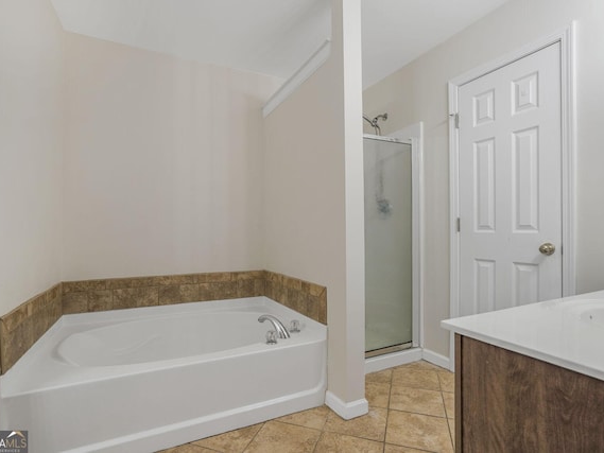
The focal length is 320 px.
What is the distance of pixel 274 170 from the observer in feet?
8.80

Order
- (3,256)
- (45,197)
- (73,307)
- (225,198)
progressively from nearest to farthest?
(3,256) < (45,197) < (73,307) < (225,198)

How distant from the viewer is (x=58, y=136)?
213cm

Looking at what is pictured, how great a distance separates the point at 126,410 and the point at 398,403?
144 cm

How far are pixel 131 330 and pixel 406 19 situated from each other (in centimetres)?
280

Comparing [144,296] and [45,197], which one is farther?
[144,296]

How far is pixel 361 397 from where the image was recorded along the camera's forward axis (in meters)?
1.79

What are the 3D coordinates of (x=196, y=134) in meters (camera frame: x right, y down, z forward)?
(-0.86, -0.75, 2.63)

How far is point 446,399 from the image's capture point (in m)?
1.94

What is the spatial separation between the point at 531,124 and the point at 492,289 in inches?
39.8

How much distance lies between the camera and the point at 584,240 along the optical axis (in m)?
1.64

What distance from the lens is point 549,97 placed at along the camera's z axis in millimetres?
1767

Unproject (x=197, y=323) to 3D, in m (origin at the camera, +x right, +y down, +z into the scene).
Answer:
(-0.80, 0.74, 2.48)

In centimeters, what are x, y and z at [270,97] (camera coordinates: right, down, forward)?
(-29, -116, 290)

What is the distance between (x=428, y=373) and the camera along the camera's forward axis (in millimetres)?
2304

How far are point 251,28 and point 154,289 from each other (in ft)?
6.57

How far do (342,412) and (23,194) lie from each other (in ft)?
6.47

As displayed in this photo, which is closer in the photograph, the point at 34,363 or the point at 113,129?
the point at 34,363

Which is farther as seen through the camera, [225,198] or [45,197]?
[225,198]

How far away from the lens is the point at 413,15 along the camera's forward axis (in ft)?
6.78

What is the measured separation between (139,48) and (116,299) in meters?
1.88

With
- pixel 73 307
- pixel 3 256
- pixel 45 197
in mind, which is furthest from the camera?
pixel 73 307

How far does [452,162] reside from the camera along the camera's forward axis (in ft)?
7.53
